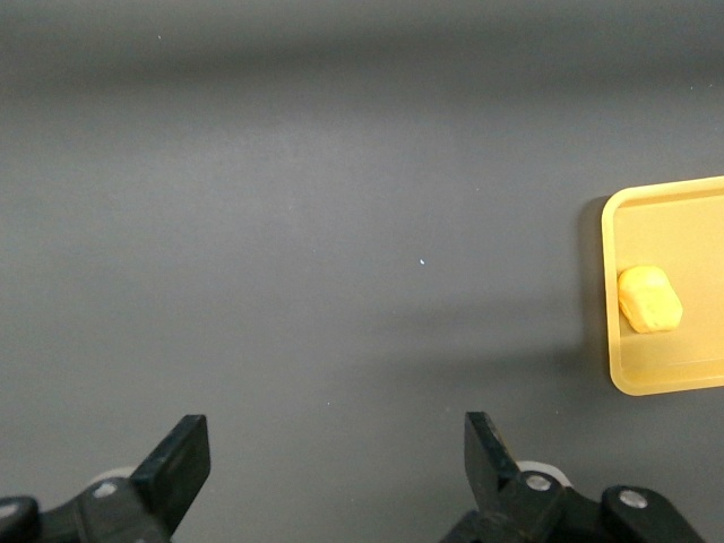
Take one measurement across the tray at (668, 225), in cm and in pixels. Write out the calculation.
True size ≈ 26.5 cm
Opposite edges: (662, 183), (662, 391)
Size in the image = 391 − 183 = 208 px
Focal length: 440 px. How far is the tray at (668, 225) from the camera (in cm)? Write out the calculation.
Depth = focal length × true size ÷ size in the image = 440 × 26.5 ÷ 208 = 56.1 cm
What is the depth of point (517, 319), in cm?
57.6
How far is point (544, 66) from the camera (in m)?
0.537
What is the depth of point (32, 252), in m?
0.569
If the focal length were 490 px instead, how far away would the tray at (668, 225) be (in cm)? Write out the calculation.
Depth = focal length × true size ÷ size in the image = 490 × 26.5 ÷ 208 = 62.4 cm
